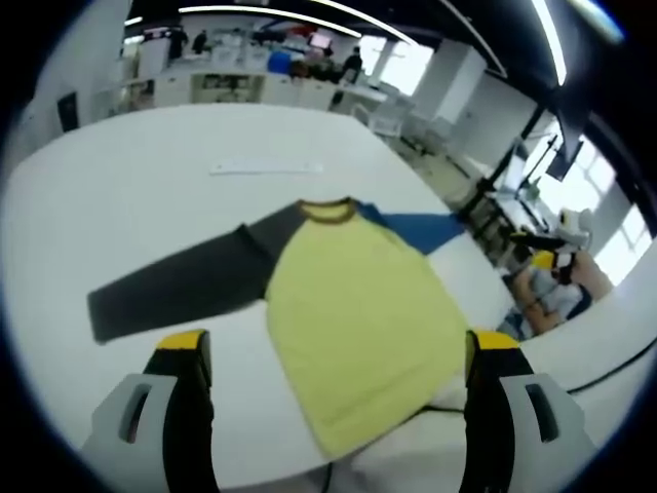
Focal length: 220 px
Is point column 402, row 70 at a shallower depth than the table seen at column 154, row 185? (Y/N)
N
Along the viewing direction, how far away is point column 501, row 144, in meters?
That's 3.119 meters.
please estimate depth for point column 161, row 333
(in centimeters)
19.9 centimeters from the camera.
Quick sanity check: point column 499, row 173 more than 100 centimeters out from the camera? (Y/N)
N
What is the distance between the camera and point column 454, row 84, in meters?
The camera is 2.790 meters from point column 454, row 84.
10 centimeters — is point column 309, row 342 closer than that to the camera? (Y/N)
N
